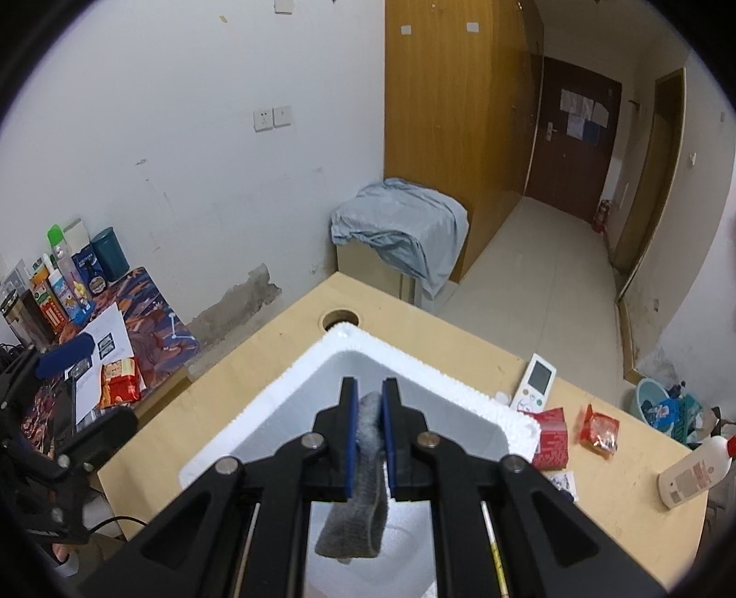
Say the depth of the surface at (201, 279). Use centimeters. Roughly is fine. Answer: Its depth is about 94cm.
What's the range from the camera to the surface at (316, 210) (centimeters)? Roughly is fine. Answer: Its depth is about 129cm.
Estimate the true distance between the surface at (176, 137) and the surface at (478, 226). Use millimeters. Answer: Just about 1619mm.
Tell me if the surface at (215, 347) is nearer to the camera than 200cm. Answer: Yes.
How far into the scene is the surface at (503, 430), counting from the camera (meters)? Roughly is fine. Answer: 0.16m, roughly.
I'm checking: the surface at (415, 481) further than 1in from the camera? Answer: Yes.
